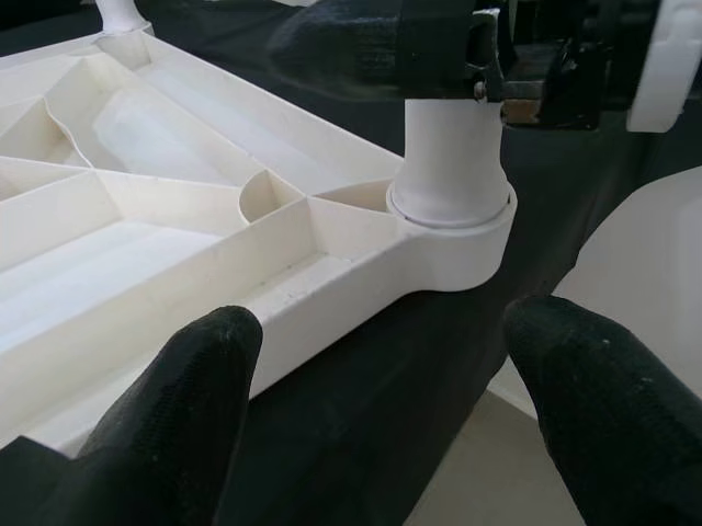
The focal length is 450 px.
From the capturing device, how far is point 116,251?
21.7cm

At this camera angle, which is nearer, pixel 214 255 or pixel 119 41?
pixel 214 255

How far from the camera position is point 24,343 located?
14.1cm

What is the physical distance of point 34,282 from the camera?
0.677 feet

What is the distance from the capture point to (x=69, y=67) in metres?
0.353

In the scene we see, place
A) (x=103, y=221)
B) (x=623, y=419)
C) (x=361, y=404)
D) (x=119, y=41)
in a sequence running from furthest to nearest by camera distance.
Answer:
(x=119, y=41) > (x=103, y=221) > (x=361, y=404) > (x=623, y=419)

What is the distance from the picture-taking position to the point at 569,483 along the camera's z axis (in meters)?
0.078

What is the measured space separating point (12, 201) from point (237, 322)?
7.37 inches

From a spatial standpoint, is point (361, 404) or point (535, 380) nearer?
point (535, 380)

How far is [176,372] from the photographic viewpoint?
0.071m

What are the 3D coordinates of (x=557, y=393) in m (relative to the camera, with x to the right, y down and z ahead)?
(0.036, 0.023, 0.079)

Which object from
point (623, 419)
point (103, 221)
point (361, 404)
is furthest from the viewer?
point (103, 221)

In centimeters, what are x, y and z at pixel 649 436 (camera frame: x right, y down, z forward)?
(4.1, 2.4, 6.2)

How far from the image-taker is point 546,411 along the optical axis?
0.083 m

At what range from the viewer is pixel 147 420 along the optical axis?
0.062m

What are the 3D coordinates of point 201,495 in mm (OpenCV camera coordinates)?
(-23, 34, 66)

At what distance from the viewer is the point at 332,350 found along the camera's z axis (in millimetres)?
173

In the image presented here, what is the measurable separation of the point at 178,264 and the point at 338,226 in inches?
2.65

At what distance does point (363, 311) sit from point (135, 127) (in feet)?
0.780

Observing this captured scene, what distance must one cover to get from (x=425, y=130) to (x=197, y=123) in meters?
0.169

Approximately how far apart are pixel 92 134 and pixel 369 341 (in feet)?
0.857

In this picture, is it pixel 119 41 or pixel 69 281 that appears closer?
pixel 69 281

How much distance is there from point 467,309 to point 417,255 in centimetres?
3.5
